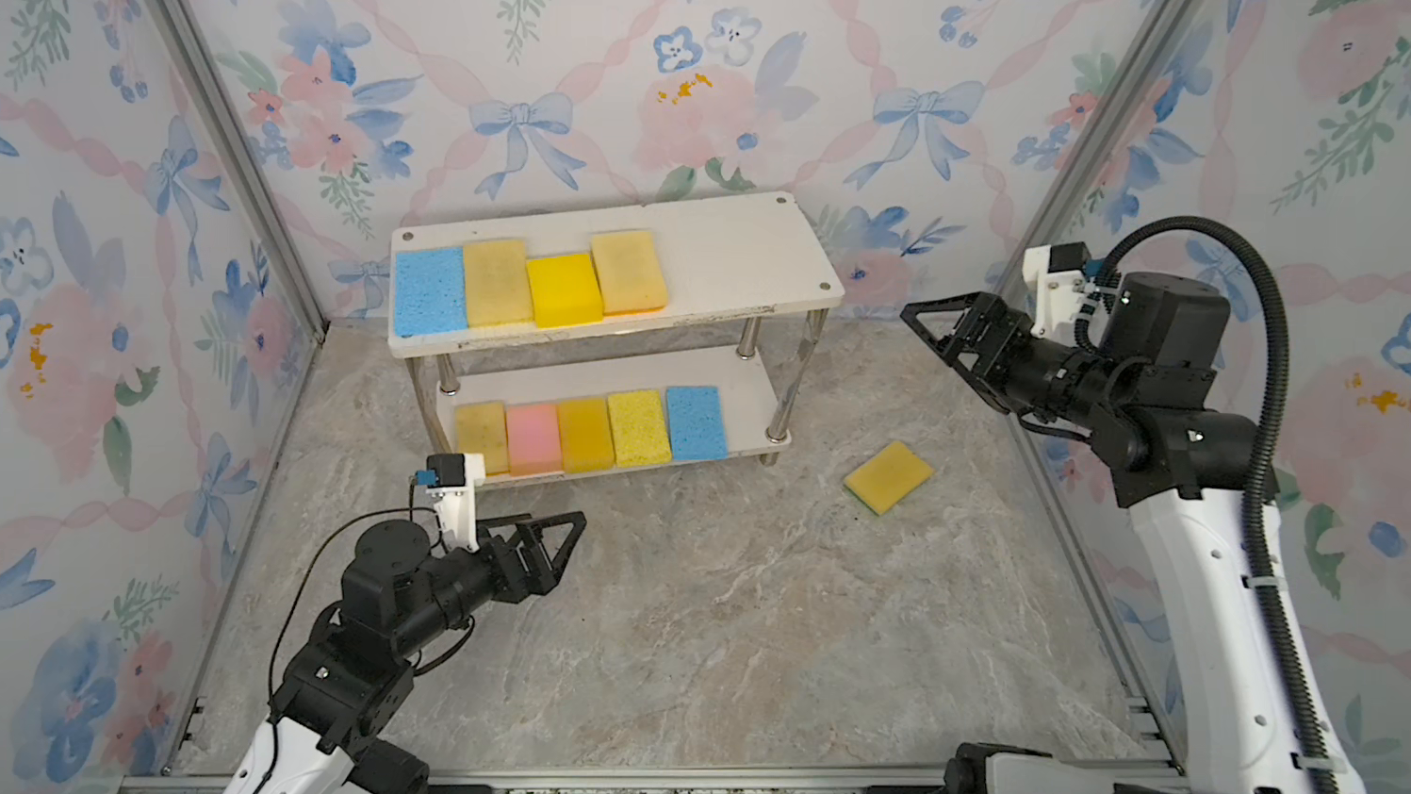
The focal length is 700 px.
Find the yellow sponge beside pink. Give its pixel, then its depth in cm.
(640, 437), 98.6 cm
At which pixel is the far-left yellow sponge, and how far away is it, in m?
(586, 441), 0.970 m
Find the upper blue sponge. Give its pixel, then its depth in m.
(695, 412), 1.015 m
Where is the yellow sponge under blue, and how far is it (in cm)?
(499, 271), 77.2 cm
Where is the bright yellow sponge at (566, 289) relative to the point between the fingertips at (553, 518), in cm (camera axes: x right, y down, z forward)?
1.1, -23.9, 2.6
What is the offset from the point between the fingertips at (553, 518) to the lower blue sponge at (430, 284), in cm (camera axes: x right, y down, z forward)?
-13.8, -24.7, 4.4
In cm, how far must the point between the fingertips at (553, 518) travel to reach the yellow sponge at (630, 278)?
27.0
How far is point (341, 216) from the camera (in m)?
1.10
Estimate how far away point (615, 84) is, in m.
0.94
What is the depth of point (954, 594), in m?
0.93
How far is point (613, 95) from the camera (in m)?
0.95
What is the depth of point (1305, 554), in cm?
69.4
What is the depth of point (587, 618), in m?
0.90
